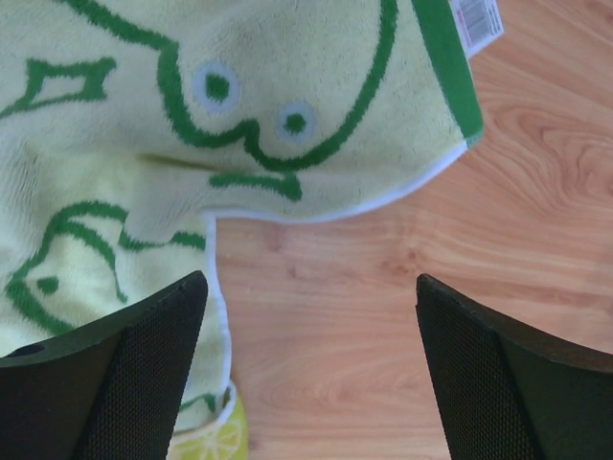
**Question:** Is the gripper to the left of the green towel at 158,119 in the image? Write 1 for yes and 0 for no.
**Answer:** 0

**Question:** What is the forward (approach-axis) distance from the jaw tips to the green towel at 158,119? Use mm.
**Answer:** 41

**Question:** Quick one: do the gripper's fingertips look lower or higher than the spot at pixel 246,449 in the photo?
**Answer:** higher

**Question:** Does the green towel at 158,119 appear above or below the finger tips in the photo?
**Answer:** above

